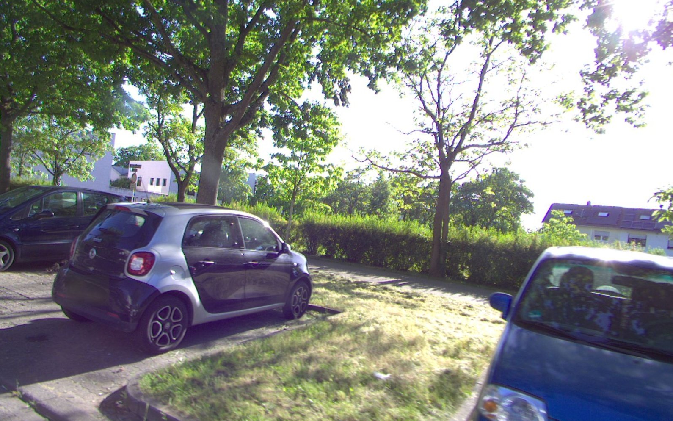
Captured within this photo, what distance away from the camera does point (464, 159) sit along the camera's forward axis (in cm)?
1792

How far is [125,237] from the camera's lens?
4182 mm

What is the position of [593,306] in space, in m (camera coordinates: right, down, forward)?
(2.14, 0.78, 3.59)

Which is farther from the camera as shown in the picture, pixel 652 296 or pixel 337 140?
pixel 337 140

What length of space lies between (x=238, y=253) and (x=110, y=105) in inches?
628

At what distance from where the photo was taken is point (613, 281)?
9.70ft

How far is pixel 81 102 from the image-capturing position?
18279 mm

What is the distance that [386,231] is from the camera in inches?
676

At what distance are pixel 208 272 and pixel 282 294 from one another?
1551mm

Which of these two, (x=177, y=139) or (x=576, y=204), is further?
(x=576, y=204)

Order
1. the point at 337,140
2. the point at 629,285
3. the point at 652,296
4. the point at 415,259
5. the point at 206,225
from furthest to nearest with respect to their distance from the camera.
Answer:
the point at 415,259
the point at 337,140
the point at 206,225
the point at 652,296
the point at 629,285

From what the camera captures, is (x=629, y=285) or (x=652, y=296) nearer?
(x=629, y=285)

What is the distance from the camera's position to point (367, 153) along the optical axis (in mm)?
16253

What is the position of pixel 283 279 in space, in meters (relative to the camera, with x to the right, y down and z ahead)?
(-0.77, 0.97, 6.02)

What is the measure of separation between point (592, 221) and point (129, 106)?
206 ft

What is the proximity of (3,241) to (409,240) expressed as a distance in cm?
1289

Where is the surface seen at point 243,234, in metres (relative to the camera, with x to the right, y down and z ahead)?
(-1.20, 0.30, 5.33)

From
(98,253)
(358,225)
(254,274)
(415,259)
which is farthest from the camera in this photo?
(358,225)

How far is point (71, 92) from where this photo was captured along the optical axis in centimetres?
1986

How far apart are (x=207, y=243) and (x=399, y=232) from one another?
12424mm

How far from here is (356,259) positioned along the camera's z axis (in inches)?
712

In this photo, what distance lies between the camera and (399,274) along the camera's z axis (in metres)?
15.4

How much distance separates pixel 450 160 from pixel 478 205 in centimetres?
3594
